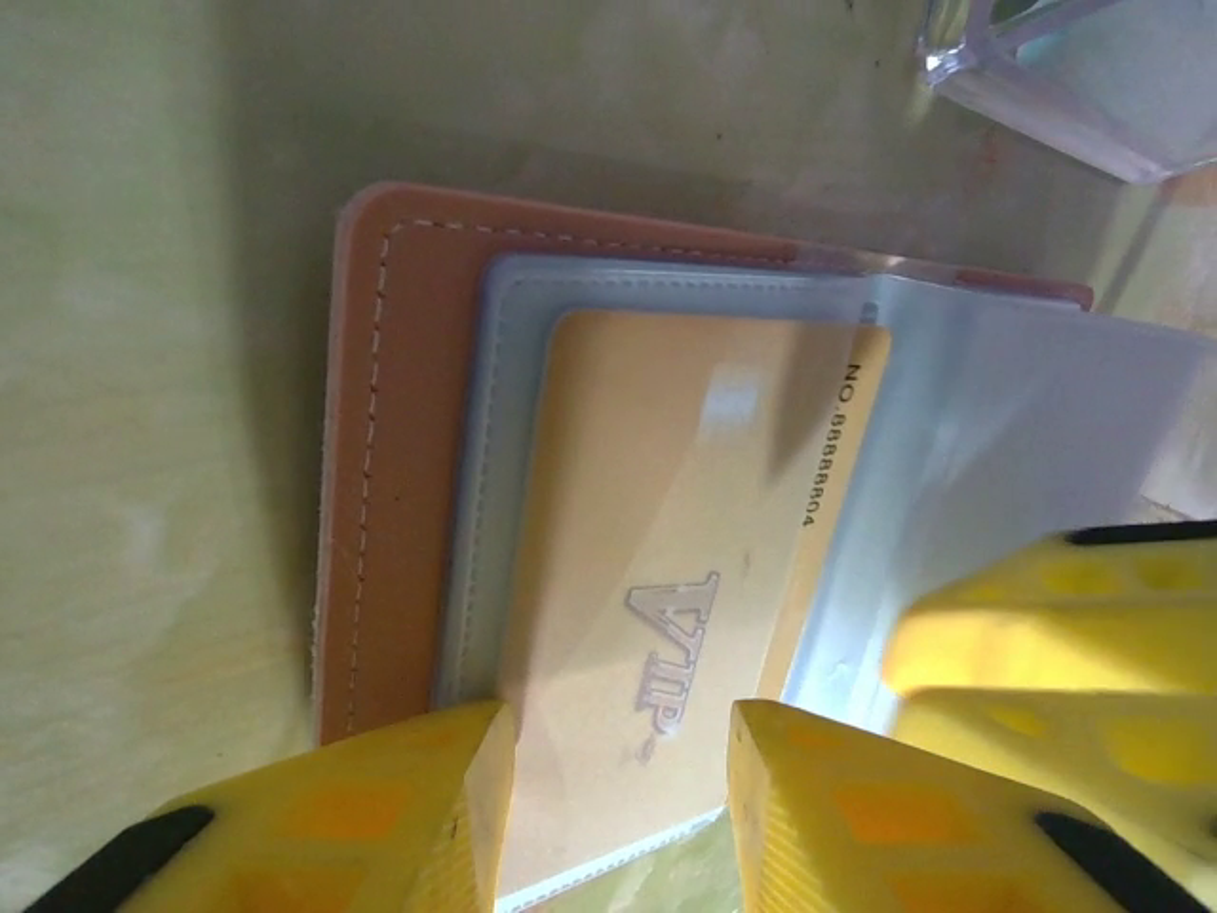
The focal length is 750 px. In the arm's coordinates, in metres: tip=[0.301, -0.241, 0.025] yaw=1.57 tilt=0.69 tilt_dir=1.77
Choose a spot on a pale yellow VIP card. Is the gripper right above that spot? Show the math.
Pale yellow VIP card: at (649, 552)
Spot straight below the gripper: (599, 674)
Error right in the image ≈ 0.006 m
Error up in the image ≈ 0.016 m
Image right, in the arm's axes = (cos(yaw), sin(yaw)) = (cos(1.57), sin(1.57)) = (0.001, 1.000)
Image up, in the arm's axes = (-sin(yaw), cos(yaw)) = (-1.000, 0.001)
Move = error right × image right + error up × image up = 0.006 × (0.001, 1.000) + 0.016 × (-1.000, 0.001) = (-0.016, 0.006) m
Goal = tip + move = (0.301, -0.241) + (-0.016, 0.006) = (0.285, -0.235) m
Distance to move = √((-0.016)² + 0.006²) = 0.017 m
Lined up (within 0.02 m)? 0.017 < 0.02, so yes
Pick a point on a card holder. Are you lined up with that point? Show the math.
Card holder: at (381, 476)
Spot straight below the gripper: (599, 674)
Error right in the image ≈ -0.025 m
Error up in the image ≈ 0.033 m
Image right, in the arm's axes = (cos(yaw), sin(yaw)) = (cos(1.57), sin(1.57)) = (0.001, 1.000)
Image up, in the arm's axes = (-sin(yaw), cos(yaw)) = (-1.000, 0.001)
Move = error right × image right + error up × image up = -0.025 × (0.001, 1.000) + 0.033 × (-1.000, 0.001) = (-0.033, -0.025) m
Goal = tip + move = (0.301, -0.241) + (-0.033, -0.025) = (0.268, -0.266) m
Distance to move = √((-0.033)² + (-0.025)²) = 0.041 m
Lined up (within 0.02 m)? 0.041 ≥ 0.02, so no
